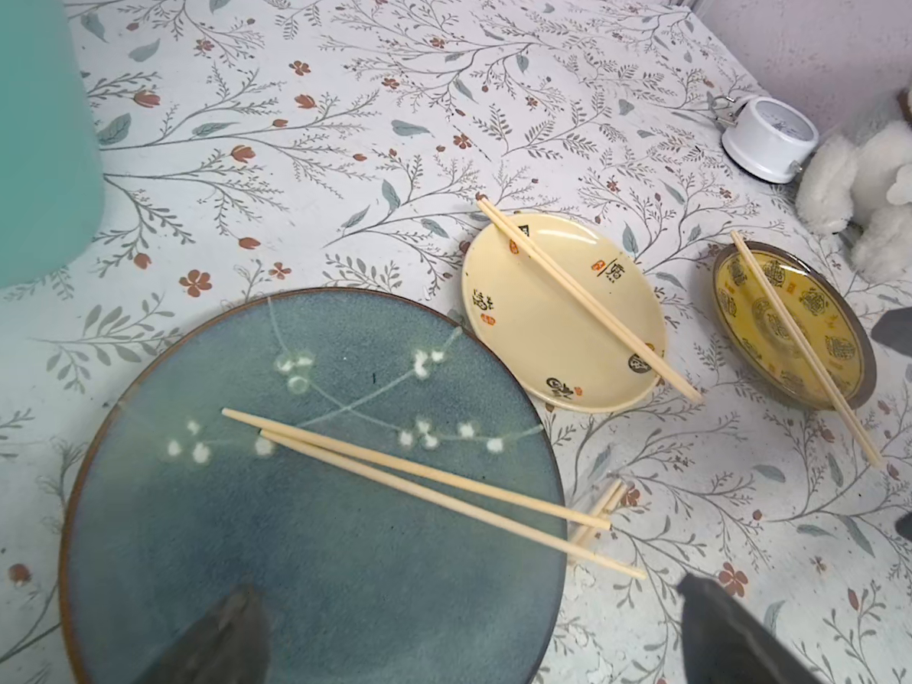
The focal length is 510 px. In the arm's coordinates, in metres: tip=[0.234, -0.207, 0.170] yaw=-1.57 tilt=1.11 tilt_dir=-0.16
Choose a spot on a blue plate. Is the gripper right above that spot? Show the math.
Blue plate: at (408, 598)
Spot straight below the gripper: (378, 662)
Gap right in the picture ≈ 0.011 m
Gap up in the picture ≈ 0.023 m
Picture right, in the arm's axes = (cos(yaw), sin(yaw)) = (cos(-1.57), sin(-1.57)) = (0.001, -1.000)
Picture up, in the arm's axes = (-sin(yaw), cos(yaw)) = (1.000, 0.001)
Move = gap right × picture right + gap up × picture up = 0.011 × (0.001, -1.000) + 0.023 × (1.000, 0.001) = (0.023, -0.011) m
New position = tip + move = (0.234, -0.207) + (0.023, -0.011) = (0.257, -0.218) m
Length of the move = √(0.023² + (-0.011)²) = 0.025 m
Lined up (within 0.02 m)? 0.025 ≥ 0.02, so no
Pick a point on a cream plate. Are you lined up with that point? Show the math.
Cream plate: at (561, 353)
Spot straight below the gripper: (378, 662)
Gap right in the picture ≈ 0.099 m
Gap up in the picture ≈ 0.161 m
Picture right, in the arm's axes = (cos(yaw), sin(yaw)) = (cos(-1.57), sin(-1.57)) = (0.001, -1.000)
Picture up, in the arm's axes = (-sin(yaw), cos(yaw)) = (1.000, 0.001)
Move = gap right × picture right + gap up × picture up = 0.099 × (0.001, -1.000) + 0.161 × (1.000, 0.001) = (0.161, -0.099) m
New position = tip + move = (0.234, -0.207) + (0.161, -0.099) = (0.395, -0.306) m
Length of the move = √(0.161² + (-0.099)²) = 0.189 m
Lined up (within 0.02 m)? 0.189 ≥ 0.02, so no
